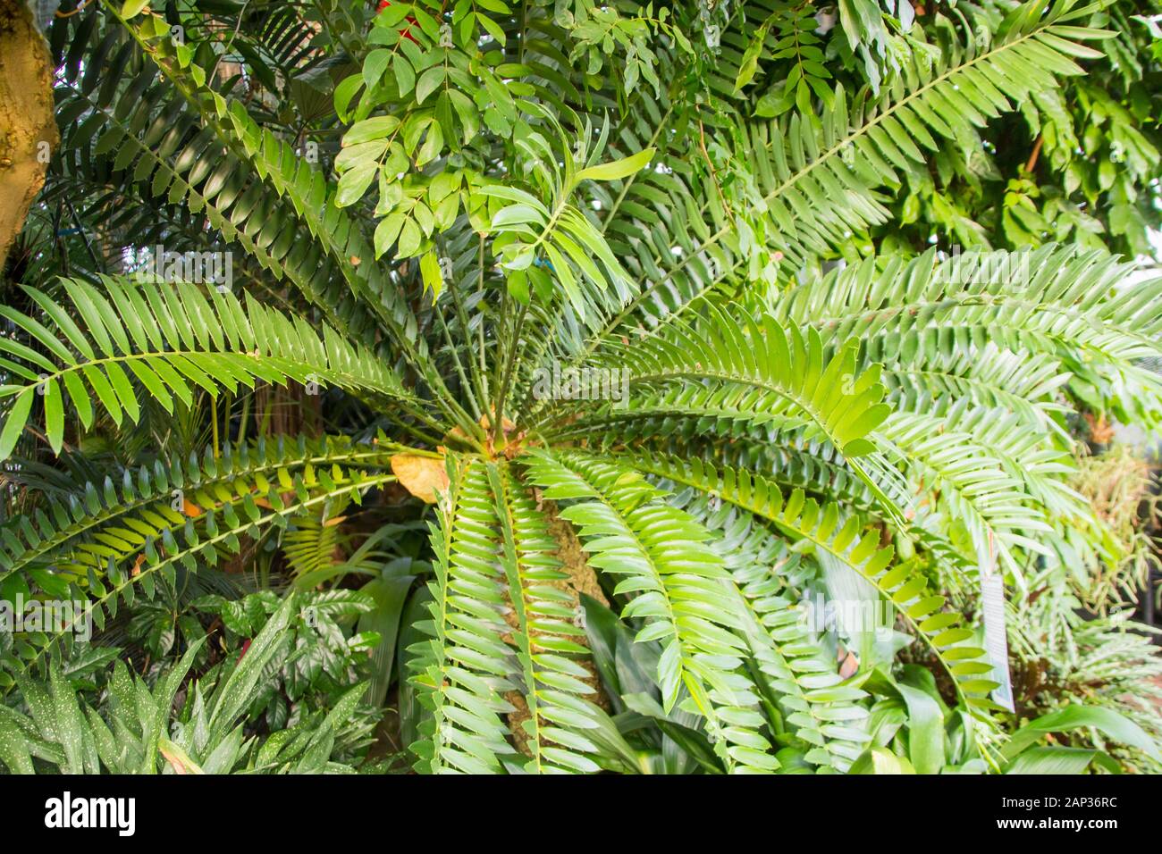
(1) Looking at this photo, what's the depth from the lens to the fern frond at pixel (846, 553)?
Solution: around 5.9 feet
